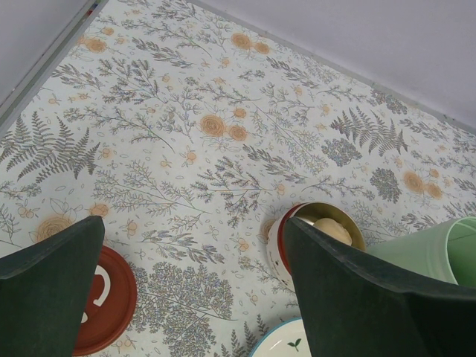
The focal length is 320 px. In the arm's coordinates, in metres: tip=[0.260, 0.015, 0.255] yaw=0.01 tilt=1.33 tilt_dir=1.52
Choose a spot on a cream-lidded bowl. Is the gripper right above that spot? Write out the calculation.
Cream-lidded bowl: pixel (312, 211)
Spot straight below the gripper: (148, 289)
Error right in the picture ~ 0.199 m
Error up in the picture ~ 0.097 m
Picture right, in the arm's axes = (cos(yaw), sin(yaw)) = (cos(0.01), sin(0.01)) = (1.000, 0.010)
Picture up, in the arm's axes = (-sin(yaw), cos(yaw)) = (-0.010, 1.000)
Move = error right * picture right + error up * picture up = 0.199 * (1.000, 0.010) + 0.097 * (-0.010, 1.000) = (0.198, 0.099) m
Goal = tip + move = (0.260, 0.015) + (0.198, 0.099) = (0.458, 0.114) m
Distance to move = sqrt(0.198**2 + 0.099**2) = 0.221 m
Lined up (within 0.02 m)? 0.221 >= 0.02, so no
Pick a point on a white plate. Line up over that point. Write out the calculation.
White plate: pixel (283, 342)
Spot straight below the gripper: (148, 289)
Error right in the picture ~ 0.159 m
Error up in the picture ~ -0.056 m
Picture right, in the arm's axes = (cos(yaw), sin(yaw)) = (cos(0.01), sin(0.01)) = (1.000, 0.010)
Picture up, in the arm's axes = (-sin(yaw), cos(yaw)) = (-0.010, 1.000)
Move = error right * picture right + error up * picture up = 0.159 * (1.000, 0.010) + (-0.056) * (-0.010, 1.000) = (0.160, -0.054) m
Goal = tip + move = (0.260, 0.015) + (0.160, -0.054) = (0.420, -0.039) m
Distance to move = sqrt(0.160**2 + (-0.054)**2) = 0.169 m
Lined up before the move (within 0.02 m)? 0.169 >= 0.02, so no
